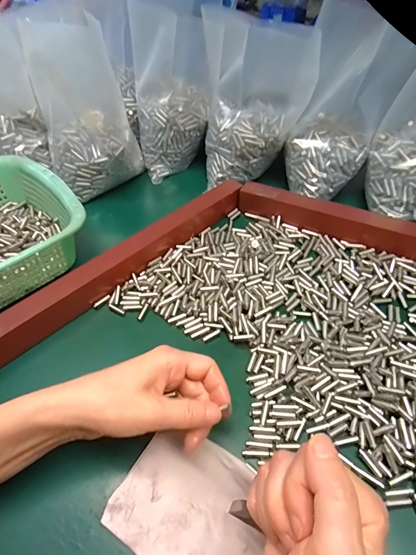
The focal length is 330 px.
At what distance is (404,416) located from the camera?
0.273 metres

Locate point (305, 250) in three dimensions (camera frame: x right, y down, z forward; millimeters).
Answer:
(120, -33, 412)

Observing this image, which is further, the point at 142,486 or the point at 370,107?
the point at 370,107

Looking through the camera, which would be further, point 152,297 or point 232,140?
point 232,140

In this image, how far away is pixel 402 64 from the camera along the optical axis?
0.360 meters

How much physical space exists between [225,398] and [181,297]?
14.5cm

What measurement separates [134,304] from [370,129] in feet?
1.180

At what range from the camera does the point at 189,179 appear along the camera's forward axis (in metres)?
0.546

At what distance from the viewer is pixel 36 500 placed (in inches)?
9.76

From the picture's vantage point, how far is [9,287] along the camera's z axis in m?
0.334

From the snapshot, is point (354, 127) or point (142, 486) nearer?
point (142, 486)

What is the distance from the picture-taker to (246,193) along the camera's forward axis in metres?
0.450

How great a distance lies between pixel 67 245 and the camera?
377mm

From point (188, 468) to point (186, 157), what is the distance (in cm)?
43.4

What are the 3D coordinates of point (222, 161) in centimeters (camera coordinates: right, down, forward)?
(2.1, -17.1, 48.6)

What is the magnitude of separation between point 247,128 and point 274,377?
1.089 feet

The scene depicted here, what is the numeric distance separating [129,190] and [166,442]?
0.381 meters

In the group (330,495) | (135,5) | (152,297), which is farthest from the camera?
(135,5)

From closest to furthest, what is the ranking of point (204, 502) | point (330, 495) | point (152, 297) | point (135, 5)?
point (330, 495) < point (204, 502) < point (152, 297) < point (135, 5)

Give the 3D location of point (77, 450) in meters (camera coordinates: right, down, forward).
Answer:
(-0.108, 0.142, 0.270)

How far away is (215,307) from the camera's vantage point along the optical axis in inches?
13.72

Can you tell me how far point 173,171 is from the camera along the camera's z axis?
537 millimetres

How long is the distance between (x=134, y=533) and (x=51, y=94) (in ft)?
1.638
